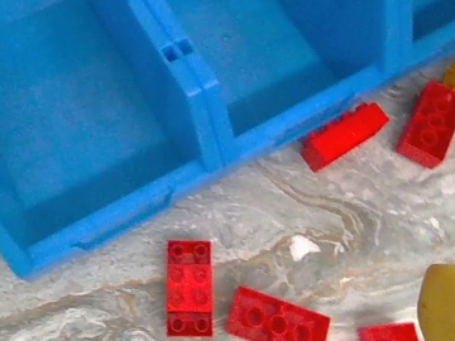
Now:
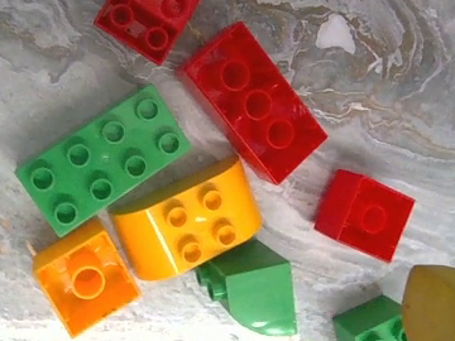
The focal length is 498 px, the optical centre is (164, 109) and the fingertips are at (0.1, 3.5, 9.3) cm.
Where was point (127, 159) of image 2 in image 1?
out of view
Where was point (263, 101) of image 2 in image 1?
[280, 320]
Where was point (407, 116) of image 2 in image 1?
[380, 265]
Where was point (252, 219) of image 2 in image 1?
out of view
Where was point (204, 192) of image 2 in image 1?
out of view
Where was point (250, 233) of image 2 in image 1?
out of view
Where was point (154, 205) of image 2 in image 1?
out of view
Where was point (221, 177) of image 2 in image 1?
out of view
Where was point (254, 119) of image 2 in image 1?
[282, 334]
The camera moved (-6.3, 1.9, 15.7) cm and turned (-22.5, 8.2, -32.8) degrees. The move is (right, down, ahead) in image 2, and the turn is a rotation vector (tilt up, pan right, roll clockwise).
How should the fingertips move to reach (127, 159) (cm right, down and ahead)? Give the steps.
In image 1: out of view, so can't triangulate
Estimated depth ≈ 19.4 cm
Right of the camera = (x − centre x) × depth ÷ focal length = (127 − 164) × 19.4 ÷ 498 = -1.4 cm
Down from the camera = (y − centre y) × depth ÷ focal length = (159 − 109) × 19.4 ÷ 498 = 1.9 cm
From the fingertips = (right, down, depth) − fingertips = (-1.4, 1.9, 19.4) − (0.1, 3.5, 9.3) = (-1.5, -1.6, 10.1) cm
Is that point where the fingertips would close? no
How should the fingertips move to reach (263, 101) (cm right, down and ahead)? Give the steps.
In image 1: (280, 320)
Lens distortion: small
With the camera's turn undone = (280, 320) rotated by (22.5, -8.2, 32.8) degrees = (135, 128)
Parallax in x = 135 − 263 = -128 px
Pixels from centre = 135 − 164 = -29 px
Depth = (focal length × move right − pixels from centre × move ahead) ÷ parallax = (498 × (-6.3) − (-29) × 15.7) ÷ (-128) = (-3137.4 − (-455.3)) ÷ (-128) = -2682.1 ÷ (-128) = 21.0 cm
Right of the camera = (x − centre x) × depth ÷ focal length = (263 − 164) × 21.0 ÷ 498 = 4.2 cm
Down from the camera = (y − centre y) × depth ÷ focal length = (101 − 109) × 21.0 ÷ 498 = -0.3 cm
From the fingertips = (right, down, depth) − fingertips = (4.2, -0.3, 21.0) − (0.1, 3.5, 9.3) = (4.1, -3.8, 11.7) cm
Is that point where the fingertips would close? no
